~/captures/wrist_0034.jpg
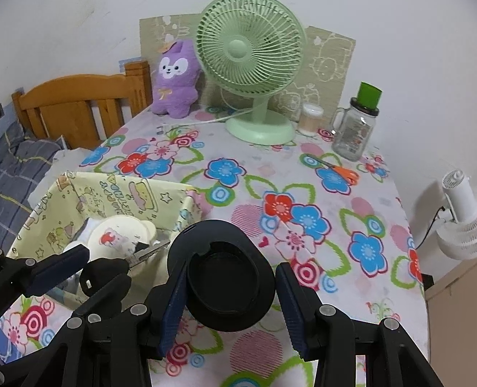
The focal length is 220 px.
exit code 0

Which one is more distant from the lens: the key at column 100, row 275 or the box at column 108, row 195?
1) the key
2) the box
2
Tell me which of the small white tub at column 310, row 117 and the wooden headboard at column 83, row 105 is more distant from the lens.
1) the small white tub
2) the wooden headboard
2
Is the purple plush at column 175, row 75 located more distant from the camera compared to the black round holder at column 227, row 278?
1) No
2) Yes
2
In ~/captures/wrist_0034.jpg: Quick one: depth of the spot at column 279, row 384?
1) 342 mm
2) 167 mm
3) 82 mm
2
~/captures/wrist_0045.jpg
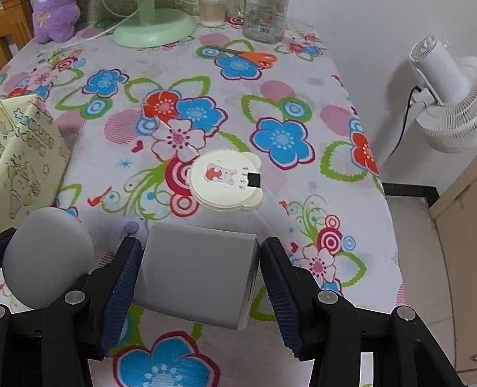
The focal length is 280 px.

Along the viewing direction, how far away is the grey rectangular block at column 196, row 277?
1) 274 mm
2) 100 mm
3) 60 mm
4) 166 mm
2
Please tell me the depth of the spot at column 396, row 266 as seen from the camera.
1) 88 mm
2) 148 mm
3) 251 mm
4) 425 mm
3
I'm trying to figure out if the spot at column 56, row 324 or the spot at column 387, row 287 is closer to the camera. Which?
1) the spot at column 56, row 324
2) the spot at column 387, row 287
1
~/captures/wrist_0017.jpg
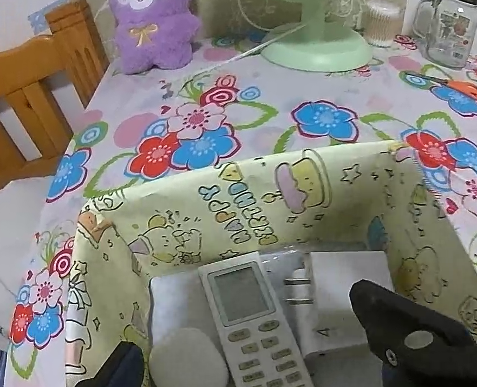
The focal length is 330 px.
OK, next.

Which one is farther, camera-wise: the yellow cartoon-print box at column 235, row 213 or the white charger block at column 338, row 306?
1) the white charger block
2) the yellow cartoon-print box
2
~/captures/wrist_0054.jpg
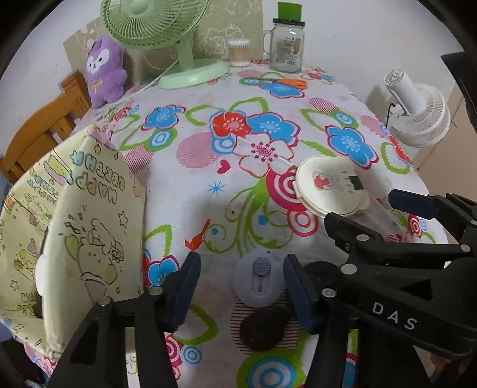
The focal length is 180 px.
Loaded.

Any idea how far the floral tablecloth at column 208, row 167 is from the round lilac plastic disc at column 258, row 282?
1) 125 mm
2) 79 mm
1
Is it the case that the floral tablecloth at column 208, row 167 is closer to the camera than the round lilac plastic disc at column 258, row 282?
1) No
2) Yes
1
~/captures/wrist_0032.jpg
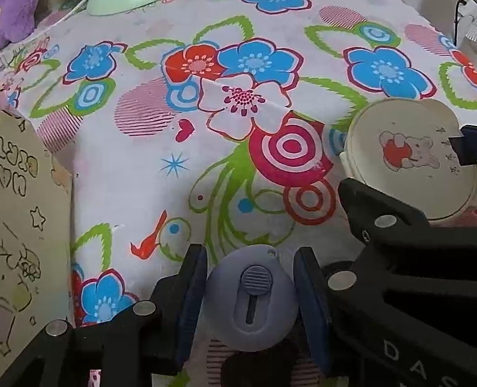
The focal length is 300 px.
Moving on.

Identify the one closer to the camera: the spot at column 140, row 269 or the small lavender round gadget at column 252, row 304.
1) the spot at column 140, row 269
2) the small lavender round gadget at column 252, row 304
2
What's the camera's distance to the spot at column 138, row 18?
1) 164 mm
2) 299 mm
2
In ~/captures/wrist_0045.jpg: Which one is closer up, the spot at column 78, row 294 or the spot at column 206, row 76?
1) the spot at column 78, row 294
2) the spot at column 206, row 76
1
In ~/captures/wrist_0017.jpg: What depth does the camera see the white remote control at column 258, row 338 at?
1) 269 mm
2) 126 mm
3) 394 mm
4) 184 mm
4
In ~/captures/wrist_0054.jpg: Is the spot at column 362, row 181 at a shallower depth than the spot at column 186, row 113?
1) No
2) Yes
2
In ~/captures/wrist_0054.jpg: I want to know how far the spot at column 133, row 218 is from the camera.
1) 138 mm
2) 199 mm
1
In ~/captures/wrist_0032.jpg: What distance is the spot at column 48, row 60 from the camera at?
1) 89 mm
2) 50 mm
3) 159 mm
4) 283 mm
4
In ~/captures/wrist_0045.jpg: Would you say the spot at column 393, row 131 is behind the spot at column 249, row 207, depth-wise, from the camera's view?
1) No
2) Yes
2
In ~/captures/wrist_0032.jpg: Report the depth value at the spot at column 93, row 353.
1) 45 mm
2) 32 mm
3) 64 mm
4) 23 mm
3
